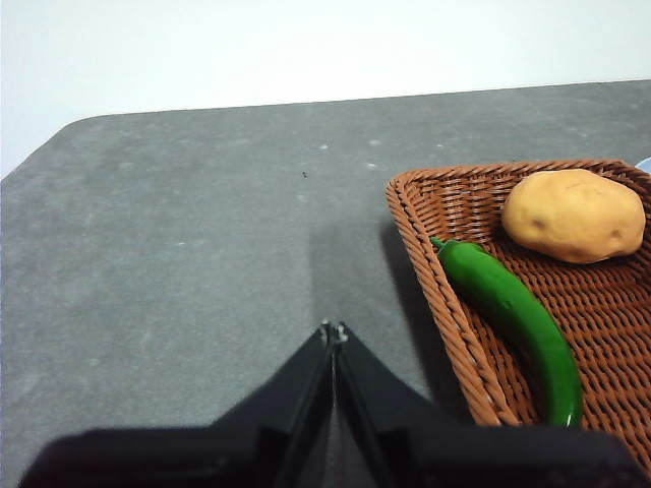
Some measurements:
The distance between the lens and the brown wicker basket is 29 cm.
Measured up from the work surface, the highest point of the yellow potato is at 7 cm.
